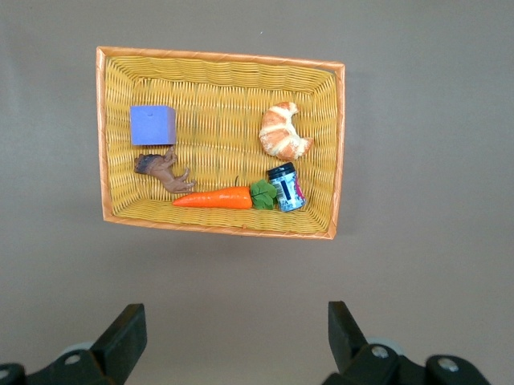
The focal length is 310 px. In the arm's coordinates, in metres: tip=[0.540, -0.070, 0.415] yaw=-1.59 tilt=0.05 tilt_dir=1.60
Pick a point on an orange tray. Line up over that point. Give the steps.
Orange tray: at (103, 135)
Going straight down, the gripper lands at: (261, 202)
Gap right in the picture ≈ -0.253 m
Gap up in the picture ≈ 0.115 m
Picture right, in the arm's axes = (cos(yaw), sin(yaw)) = (cos(-1.59), sin(-1.59)) = (-0.019, -1.000)
Picture up, in the arm's axes = (-sin(yaw), cos(yaw)) = (1.000, -0.019)
Move = gap right × picture right + gap up × picture up = -0.253 × (-0.019, -1.000) + 0.115 × (1.000, -0.019) = (0.120, 0.251) m
Goal = tip + move = (0.540, -0.070) + (0.120, 0.251) = (0.660, 0.181) m
Length of the move = √(0.120² + 0.251²) = 0.278 m
Already lined up (within 0.02 m)? 0.278 ≥ 0.02, so no
